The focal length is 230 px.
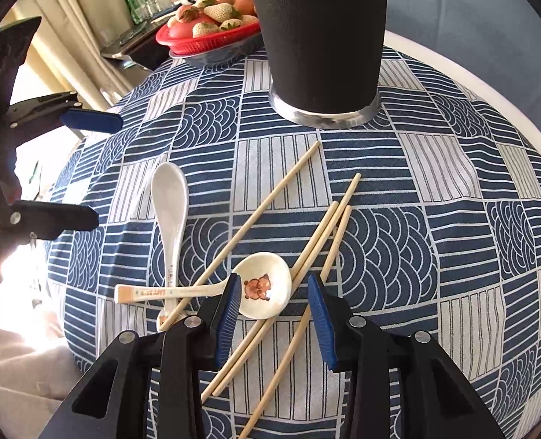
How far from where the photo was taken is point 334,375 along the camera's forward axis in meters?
0.113

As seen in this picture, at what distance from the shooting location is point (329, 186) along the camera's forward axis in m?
0.163

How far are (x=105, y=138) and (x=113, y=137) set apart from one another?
0.074ft

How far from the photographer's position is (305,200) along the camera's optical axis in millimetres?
162

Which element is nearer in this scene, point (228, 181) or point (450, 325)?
point (450, 325)

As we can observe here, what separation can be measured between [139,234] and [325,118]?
0.640ft

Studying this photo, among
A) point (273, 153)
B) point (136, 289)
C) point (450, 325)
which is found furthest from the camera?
point (273, 153)

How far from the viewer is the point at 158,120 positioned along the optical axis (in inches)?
9.23

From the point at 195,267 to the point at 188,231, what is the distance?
0.030 meters

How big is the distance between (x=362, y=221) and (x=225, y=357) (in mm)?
122

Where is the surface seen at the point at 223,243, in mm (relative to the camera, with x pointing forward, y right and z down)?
(161, -34, 17)

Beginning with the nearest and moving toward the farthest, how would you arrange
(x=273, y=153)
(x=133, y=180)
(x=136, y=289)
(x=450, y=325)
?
(x=450, y=325) < (x=136, y=289) < (x=273, y=153) < (x=133, y=180)

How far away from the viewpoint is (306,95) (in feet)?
0.550

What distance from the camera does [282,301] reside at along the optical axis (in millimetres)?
130

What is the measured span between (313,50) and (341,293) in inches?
6.58

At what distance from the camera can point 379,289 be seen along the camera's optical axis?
0.129 m

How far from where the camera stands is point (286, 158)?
18.0cm

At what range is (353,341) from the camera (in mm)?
70

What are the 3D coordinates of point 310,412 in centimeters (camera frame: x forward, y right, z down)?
(10.4, 2.6, 12.4)

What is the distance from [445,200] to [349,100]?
0.375 feet

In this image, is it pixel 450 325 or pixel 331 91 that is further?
pixel 331 91

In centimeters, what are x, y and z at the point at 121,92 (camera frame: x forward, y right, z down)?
(67.1, -61.7, -53.0)

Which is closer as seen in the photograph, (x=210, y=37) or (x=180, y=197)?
(x=180, y=197)
